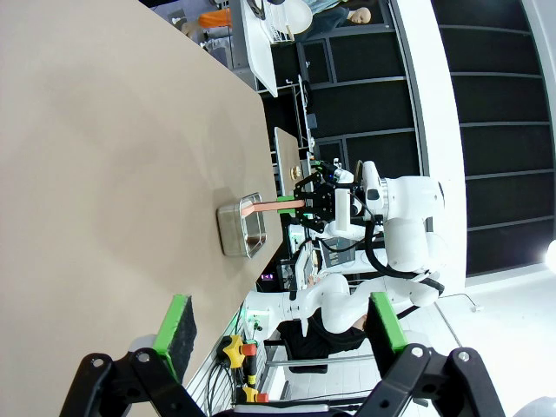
- Is pixel x=507, y=223 farther from the camera than pixel x=110, y=284, or is it the other way around?
- Pixel x=507, y=223.
- distance from camera to pixel x=333, y=109 (feet)? Round it.
- 12 ft.
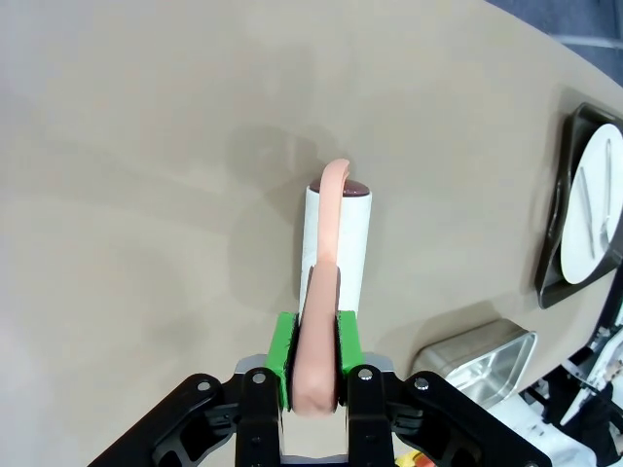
- Is pixel x=395, y=211 farther from the camera than pixel x=20, y=178, or is it the other way around?
- Pixel x=395, y=211.
- distance from camera to pixel x=453, y=175 (feet)? Round it.
- 1 ft.
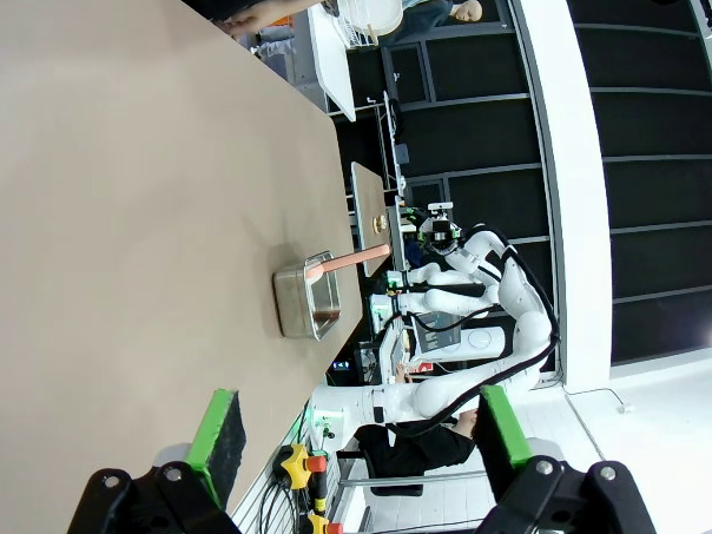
- Is pixel x=435, y=118 farther from the camera than pixel x=321, y=80, or is it the other way around?
- Pixel x=435, y=118.
- distance from camera to pixel x=476, y=37 (feet)? Round it.
- 12 ft.
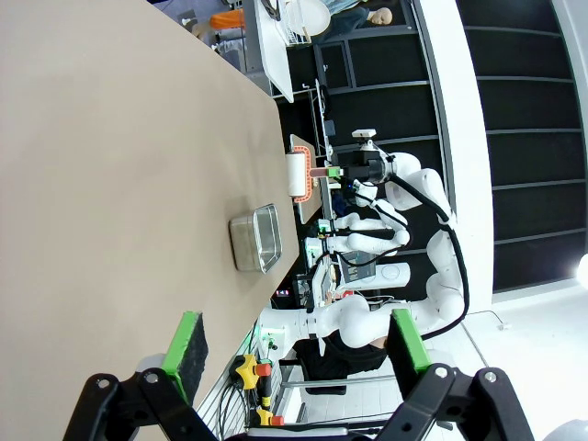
- Is pixel x=496, y=206 farther from the camera than pixel x=528, y=337, or is it the other way around?
- Pixel x=496, y=206.
- distance from camera to pixel x=320, y=127 (feet)? Round it.
- 12 ft.
